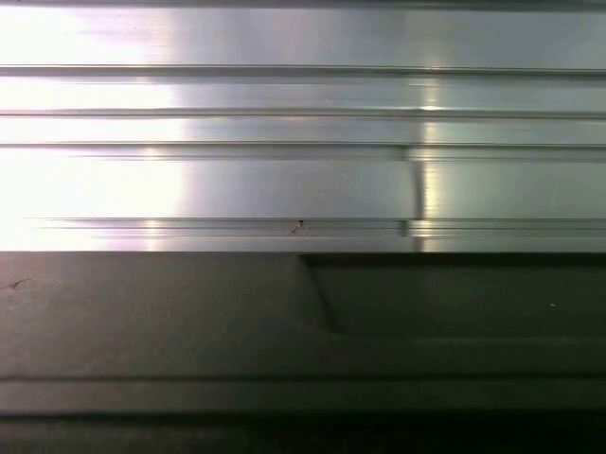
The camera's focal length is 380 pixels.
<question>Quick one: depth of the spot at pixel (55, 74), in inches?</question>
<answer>7.5 inches</answer>
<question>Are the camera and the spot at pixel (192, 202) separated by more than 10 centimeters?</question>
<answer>Yep</answer>
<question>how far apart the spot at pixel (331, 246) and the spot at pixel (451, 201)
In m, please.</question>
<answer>0.064 meters</answer>
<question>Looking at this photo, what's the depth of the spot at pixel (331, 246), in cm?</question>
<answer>19.0 centimeters</answer>
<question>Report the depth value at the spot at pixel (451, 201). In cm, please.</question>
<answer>18.8 centimeters</answer>
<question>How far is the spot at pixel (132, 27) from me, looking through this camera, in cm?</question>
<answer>18.2 centimeters</answer>
